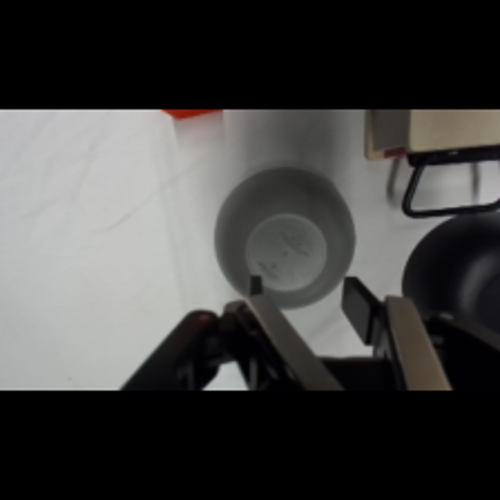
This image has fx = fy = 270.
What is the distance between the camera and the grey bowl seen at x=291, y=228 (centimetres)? 27.8 cm.
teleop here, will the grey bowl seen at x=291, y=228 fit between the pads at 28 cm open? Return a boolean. True
